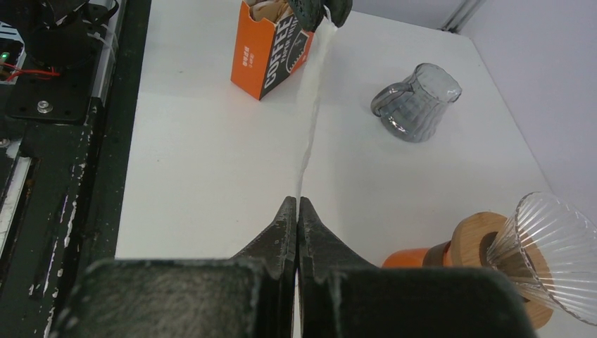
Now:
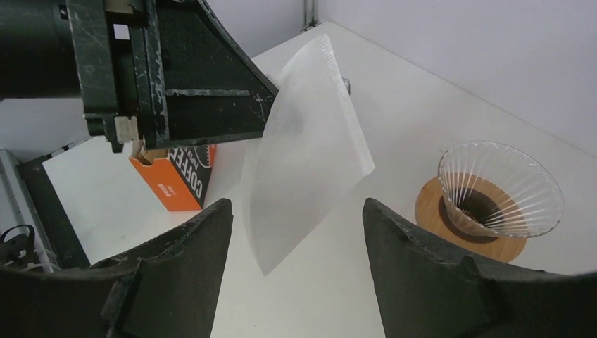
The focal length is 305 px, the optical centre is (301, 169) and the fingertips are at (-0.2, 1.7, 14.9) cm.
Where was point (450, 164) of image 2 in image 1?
[529, 207]
